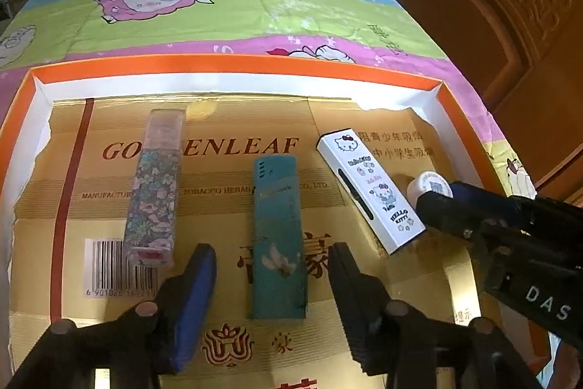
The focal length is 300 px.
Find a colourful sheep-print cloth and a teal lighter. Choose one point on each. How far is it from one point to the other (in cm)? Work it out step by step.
Colourful sheep-print cloth: at (153, 4), depth ≈ 24.7 cm
Teal lighter: at (278, 255), depth ≈ 12.4 cm
Offset across the image ≈ 23.6 cm
Depth offset = 24.7 − 12.4 = 12.3 cm
Total distance = √(offset across the image² + depth offset²) = √(23.6² + 12.3²) = 26.6 cm
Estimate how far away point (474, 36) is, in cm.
52.1
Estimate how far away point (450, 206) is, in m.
0.137
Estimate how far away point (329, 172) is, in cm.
17.0
